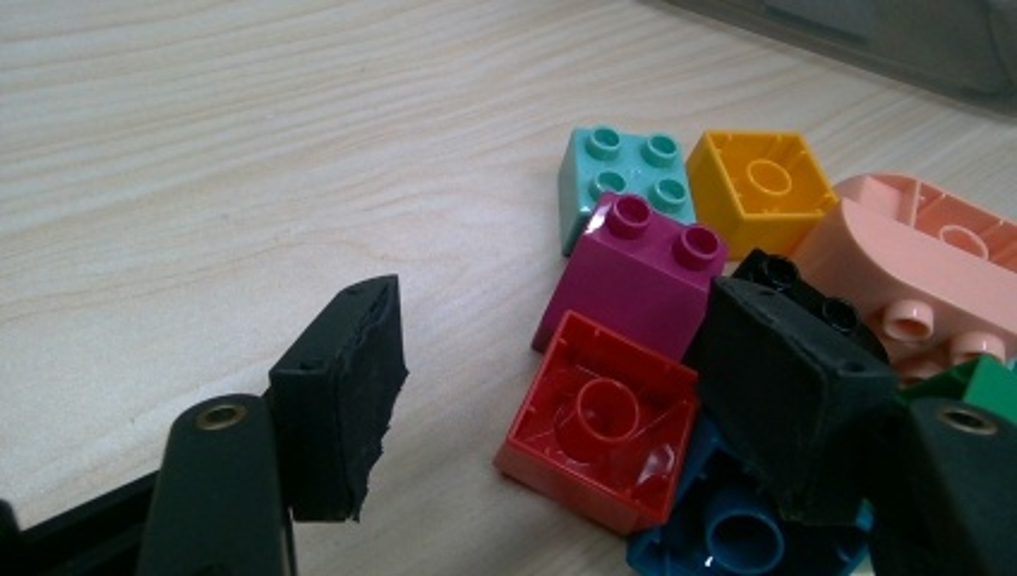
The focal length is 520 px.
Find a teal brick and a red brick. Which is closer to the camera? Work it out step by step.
Teal brick: pixel (617, 181), depth ≈ 13.5 cm
Red brick: pixel (600, 421), depth ≈ 10.7 cm
Compare the depths: 10.7 < 13.5
Answer: red brick
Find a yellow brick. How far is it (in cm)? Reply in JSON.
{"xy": [761, 181], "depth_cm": 14.8}
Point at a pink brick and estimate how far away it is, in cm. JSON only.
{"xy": [922, 258], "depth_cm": 12.1}
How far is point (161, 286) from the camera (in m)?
0.127
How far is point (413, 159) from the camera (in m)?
0.158
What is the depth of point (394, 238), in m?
0.143
